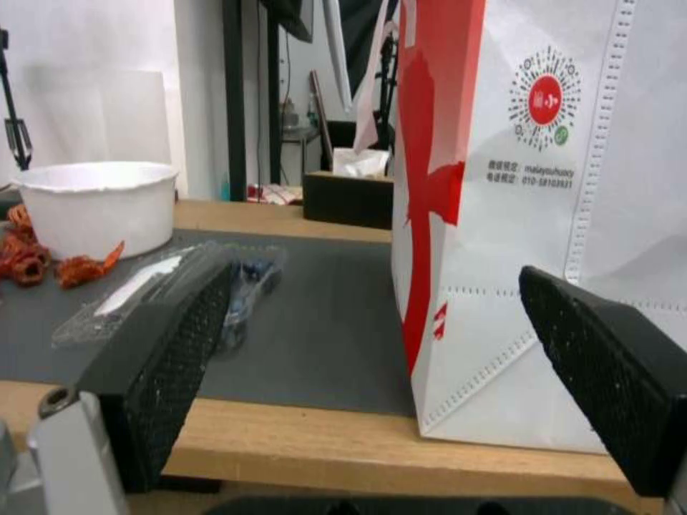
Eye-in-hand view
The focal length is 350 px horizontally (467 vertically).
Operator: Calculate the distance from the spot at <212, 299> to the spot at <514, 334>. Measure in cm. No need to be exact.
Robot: approx. 20 cm
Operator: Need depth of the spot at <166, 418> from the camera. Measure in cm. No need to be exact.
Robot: approx. 8 cm
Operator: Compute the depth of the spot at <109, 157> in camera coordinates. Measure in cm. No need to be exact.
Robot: approx. 88 cm
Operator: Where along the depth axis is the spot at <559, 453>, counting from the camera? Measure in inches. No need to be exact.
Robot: approx. 10 in
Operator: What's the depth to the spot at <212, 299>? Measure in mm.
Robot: approx. 107 mm
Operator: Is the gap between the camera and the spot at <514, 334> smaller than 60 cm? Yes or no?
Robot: yes
